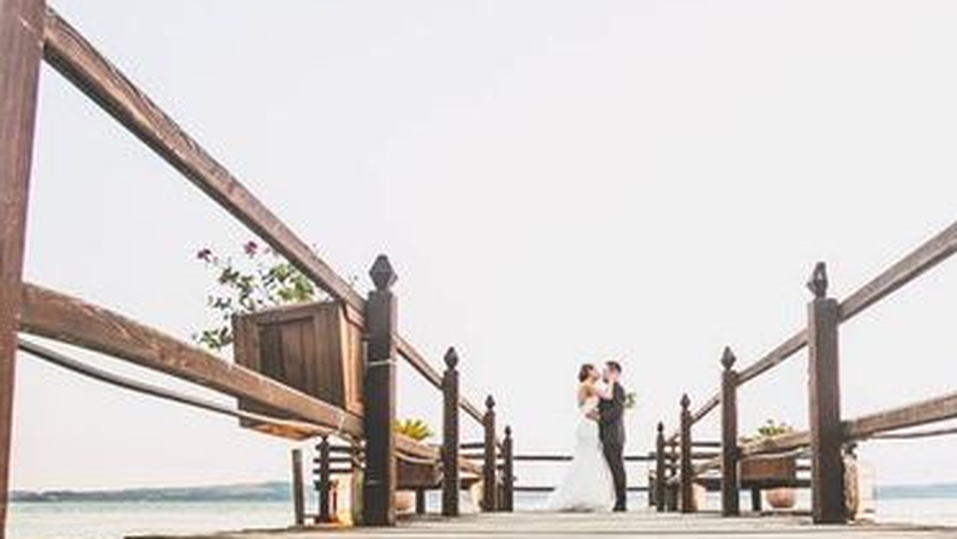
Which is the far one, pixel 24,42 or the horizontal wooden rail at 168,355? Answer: horizontal wooden rail at 168,355
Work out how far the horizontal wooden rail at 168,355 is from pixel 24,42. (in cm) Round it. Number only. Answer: 87
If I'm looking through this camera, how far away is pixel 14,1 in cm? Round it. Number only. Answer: 248
